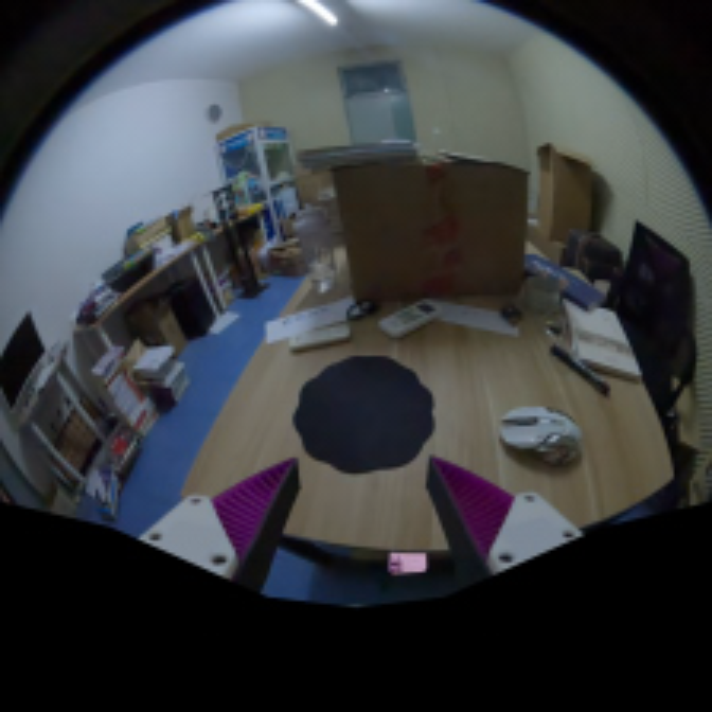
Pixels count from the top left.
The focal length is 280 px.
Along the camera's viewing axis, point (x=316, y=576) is 73.1 centimetres out.
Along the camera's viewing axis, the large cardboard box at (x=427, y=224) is 50.3 centimetres out.
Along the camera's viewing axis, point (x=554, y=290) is 50.9 centimetres out.
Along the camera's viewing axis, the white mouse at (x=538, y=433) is 27.6 centimetres out.
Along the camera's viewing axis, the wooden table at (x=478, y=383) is 40.2 centimetres out.
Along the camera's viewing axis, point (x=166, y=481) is 104.3 centimetres out.
